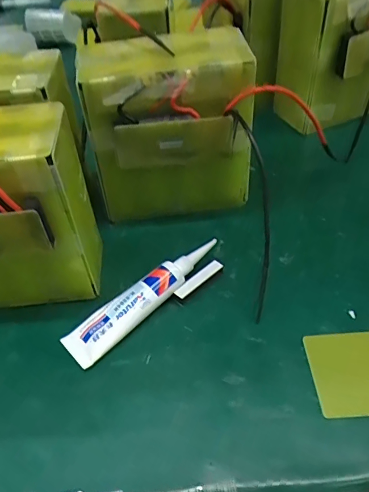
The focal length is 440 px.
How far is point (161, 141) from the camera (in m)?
0.356
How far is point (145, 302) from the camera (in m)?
0.349
